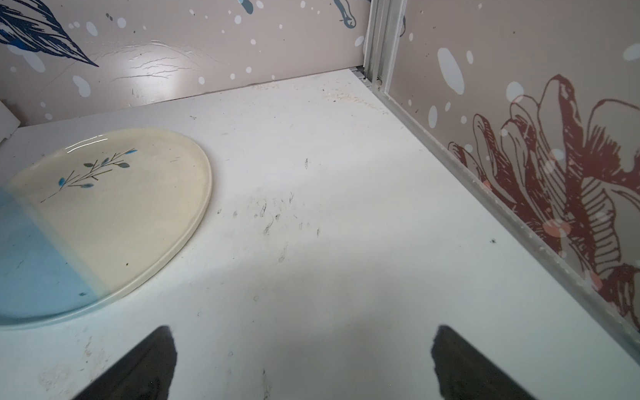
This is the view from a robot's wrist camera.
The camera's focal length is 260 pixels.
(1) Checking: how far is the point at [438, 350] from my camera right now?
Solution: 0.097 m
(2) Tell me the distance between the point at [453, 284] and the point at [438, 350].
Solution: 0.120 m
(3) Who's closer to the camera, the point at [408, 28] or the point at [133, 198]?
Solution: the point at [133, 198]
